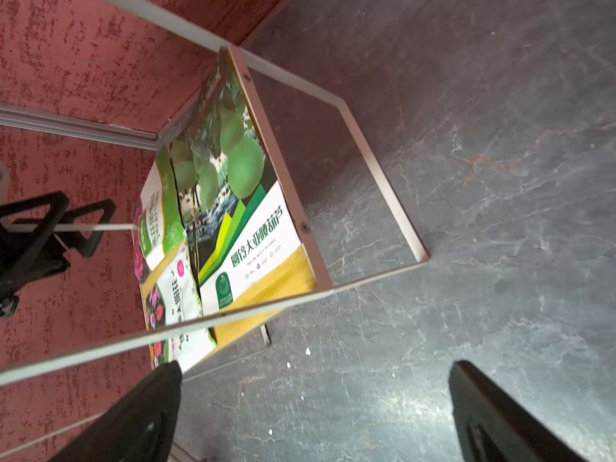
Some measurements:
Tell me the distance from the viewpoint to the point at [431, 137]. 275 mm
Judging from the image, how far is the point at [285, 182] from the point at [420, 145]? 168 mm
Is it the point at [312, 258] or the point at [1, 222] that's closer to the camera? the point at [312, 258]
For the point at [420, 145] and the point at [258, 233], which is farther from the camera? the point at [420, 145]
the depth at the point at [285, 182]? 187 mm
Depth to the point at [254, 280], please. 202 mm
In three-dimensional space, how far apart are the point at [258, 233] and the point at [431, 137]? 194 mm
